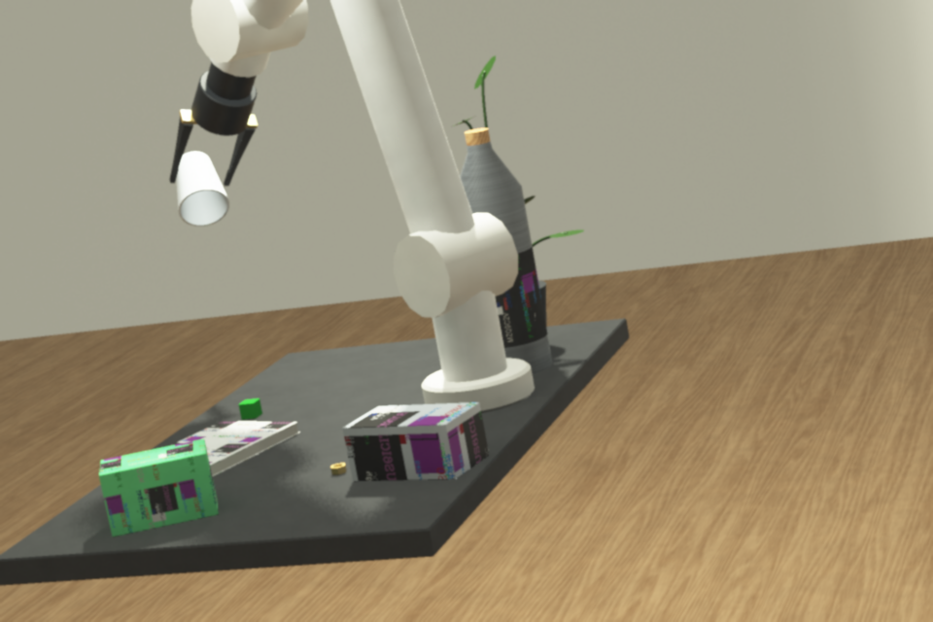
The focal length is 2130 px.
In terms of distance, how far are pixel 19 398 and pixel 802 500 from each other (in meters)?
3.25

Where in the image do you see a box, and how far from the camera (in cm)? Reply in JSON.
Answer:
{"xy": [157, 488], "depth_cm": 229.7}

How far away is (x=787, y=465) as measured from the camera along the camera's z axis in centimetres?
474.2

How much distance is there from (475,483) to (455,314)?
0.33 meters

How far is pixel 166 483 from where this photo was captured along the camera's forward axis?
2.30 m

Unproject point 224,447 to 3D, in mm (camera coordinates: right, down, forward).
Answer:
(-288, 163, 2538)

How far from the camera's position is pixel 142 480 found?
2.29 meters

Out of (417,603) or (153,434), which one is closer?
(417,603)

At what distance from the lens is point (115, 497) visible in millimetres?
2292

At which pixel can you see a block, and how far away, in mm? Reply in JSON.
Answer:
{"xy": [250, 409], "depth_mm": 2714}

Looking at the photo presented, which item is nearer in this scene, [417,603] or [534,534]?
[417,603]

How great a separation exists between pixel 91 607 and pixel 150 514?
7.920 feet

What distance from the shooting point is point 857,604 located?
3851 mm

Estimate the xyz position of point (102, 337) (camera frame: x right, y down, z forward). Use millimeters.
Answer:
(-1318, 97, 7709)

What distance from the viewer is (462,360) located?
2552 mm

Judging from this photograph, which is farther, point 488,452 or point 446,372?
point 446,372

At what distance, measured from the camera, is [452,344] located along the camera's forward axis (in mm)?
2552

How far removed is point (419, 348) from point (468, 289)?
1.446ft

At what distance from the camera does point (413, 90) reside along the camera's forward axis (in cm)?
252.9
